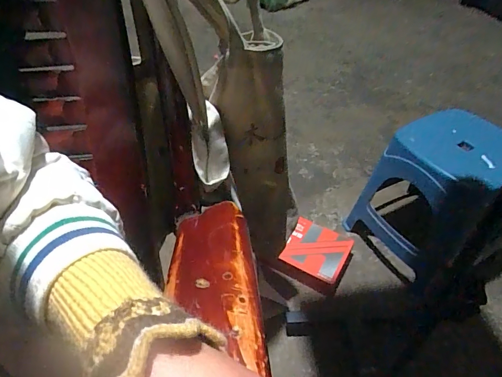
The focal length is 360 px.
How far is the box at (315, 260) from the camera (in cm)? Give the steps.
Edge pixels: (286, 242), (344, 271)
True span ≈ 17.3 cm
Span in the image = sqrt((344 - 286)^2 + (271 - 242)^2) = 65 px
Distance from the camera = focal length * true span / span in the image = 360 * 17.3 / 65 = 95.8 cm
